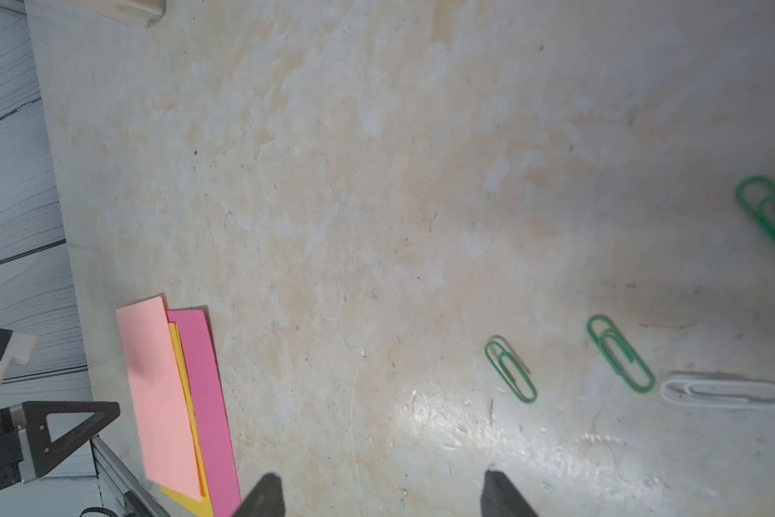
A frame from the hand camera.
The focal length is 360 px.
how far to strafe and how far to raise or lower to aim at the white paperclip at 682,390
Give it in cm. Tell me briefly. Go 9.5 cm to the right and 0.6 cm up.
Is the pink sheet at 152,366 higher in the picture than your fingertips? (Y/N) Y.
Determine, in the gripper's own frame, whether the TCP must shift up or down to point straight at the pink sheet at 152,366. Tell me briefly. Move down.
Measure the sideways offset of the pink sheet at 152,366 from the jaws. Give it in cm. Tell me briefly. Approximately 27.5 cm to the left.
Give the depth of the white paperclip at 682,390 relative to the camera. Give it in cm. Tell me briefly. About 11.5 cm from the camera.
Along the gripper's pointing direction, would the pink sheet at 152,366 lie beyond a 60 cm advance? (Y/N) N.
